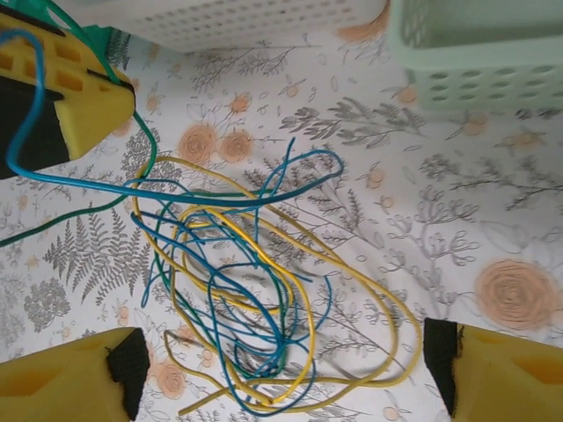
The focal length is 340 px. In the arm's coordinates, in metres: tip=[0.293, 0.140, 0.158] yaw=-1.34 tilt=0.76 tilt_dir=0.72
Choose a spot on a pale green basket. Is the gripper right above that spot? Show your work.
Pale green basket: at (476, 54)
Going straight down, the gripper lands at: (377, 307)
Gap right in the image ≈ 0.064 m
Gap up in the image ≈ 0.109 m
Image right, in the arm's axes = (cos(yaw), sin(yaw)) = (cos(-1.34), sin(-1.34)) = (0.229, -0.973)
Image up, in the arm's axes = (-sin(yaw), cos(yaw)) = (0.973, 0.229)
Move = gap right * image right + gap up * image up = 0.064 * (0.229, -0.973) + 0.109 * (0.973, 0.229) = (0.121, -0.037) m
New position = tip + move = (0.293, 0.140) + (0.121, -0.037) = (0.414, 0.103) m
Length of the move = sqrt(0.121^2 + (-0.037)^2) = 0.127 m
Lined up (within 0.02 m)? 0.127 >= 0.02, so no
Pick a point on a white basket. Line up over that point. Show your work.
White basket: at (182, 25)
Going straight down, the gripper lands at: (377, 307)
Gap right in the image ≈ -0.117 m
Gap up in the image ≈ 0.207 m
Image right, in the arm's axes = (cos(yaw), sin(yaw)) = (cos(-1.34), sin(-1.34)) = (0.229, -0.973)
Image up, in the arm's axes = (-sin(yaw), cos(yaw)) = (0.973, 0.229)
Move = gap right * image right + gap up * image up = -0.117 * (0.229, -0.973) + 0.207 * (0.973, 0.229) = (0.175, 0.161) m
New position = tip + move = (0.293, 0.140) + (0.175, 0.161) = (0.468, 0.301) m
Length of the move = sqrt(0.175^2 + 0.161^2) = 0.238 m
Lined up already (within 0.02 m)? 0.238 >= 0.02, so no
